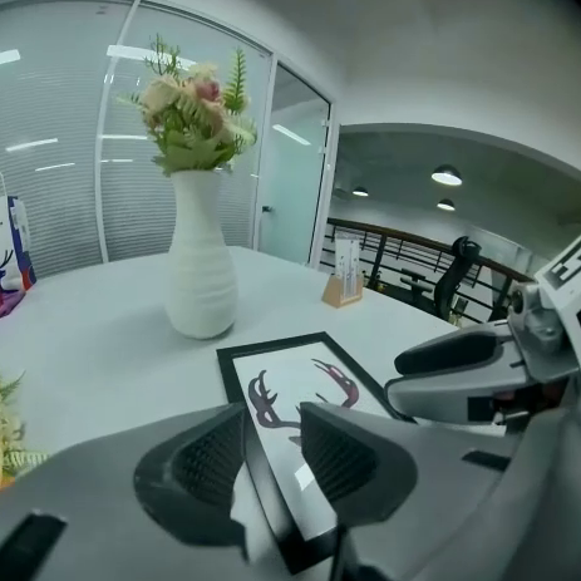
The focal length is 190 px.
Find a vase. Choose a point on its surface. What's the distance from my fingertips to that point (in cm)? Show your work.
Where the fingertips would meet: at (288, 394), depth ≈ 11.0 cm
Vase: at (202, 280), depth ≈ 20.2 cm
Ahead = object depth - fingertip depth = 20.2 - 11.0 = 9.2 cm
Right of the fingertips ≈ -8.9 cm
Down from the fingertips ≈ -8.4 cm
Distance = √(ahead² + right² + down²) = √(9.2² + (-8.9)² + (-8.4)²) = 15.3 cm
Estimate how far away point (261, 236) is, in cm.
278.3
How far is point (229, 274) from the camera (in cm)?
22.7
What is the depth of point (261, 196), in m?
1.468
